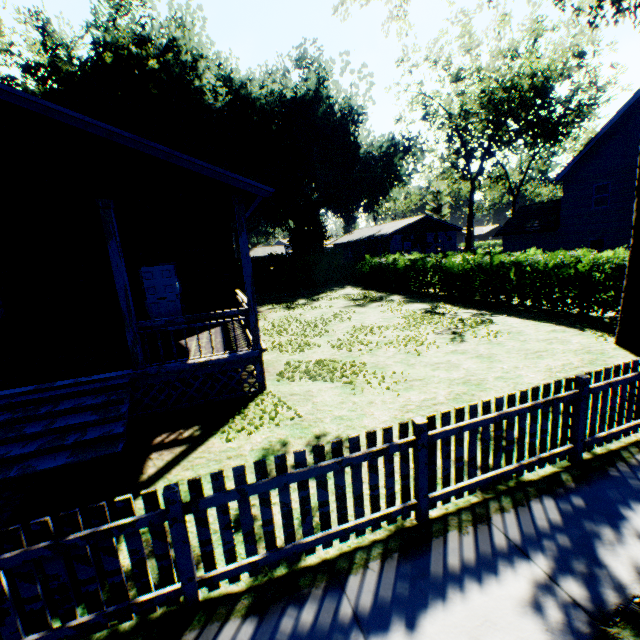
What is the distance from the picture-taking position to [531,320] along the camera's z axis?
12094 millimetres

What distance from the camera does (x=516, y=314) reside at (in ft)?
43.3

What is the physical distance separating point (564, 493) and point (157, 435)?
21.3 ft

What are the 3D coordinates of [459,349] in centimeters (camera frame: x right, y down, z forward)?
(416, 88, 955)

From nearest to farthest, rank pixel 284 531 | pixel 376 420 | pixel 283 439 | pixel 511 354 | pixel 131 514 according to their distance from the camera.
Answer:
pixel 131 514
pixel 284 531
pixel 283 439
pixel 376 420
pixel 511 354

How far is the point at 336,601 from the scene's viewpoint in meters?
2.88

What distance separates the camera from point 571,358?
8.16m

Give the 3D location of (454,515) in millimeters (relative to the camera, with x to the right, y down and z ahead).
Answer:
(1538, 2236, 3660)

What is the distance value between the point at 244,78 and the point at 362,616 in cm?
4344

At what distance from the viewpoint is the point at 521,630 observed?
8.37 ft

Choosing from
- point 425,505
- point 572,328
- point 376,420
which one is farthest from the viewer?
point 572,328

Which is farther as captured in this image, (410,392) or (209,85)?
(209,85)

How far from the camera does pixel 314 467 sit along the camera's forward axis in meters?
3.16

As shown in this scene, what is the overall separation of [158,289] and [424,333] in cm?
951

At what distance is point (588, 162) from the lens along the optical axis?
845 inches

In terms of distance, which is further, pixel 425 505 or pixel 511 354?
pixel 511 354

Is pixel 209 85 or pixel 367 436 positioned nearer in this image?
pixel 367 436

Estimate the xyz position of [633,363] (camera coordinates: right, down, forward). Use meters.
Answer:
(4.49, 0.62, 4.58)

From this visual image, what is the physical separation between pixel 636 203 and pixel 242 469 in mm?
10866

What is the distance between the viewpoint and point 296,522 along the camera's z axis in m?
3.88

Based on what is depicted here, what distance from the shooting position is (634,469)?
4133mm

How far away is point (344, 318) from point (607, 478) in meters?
11.7

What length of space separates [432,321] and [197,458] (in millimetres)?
10605
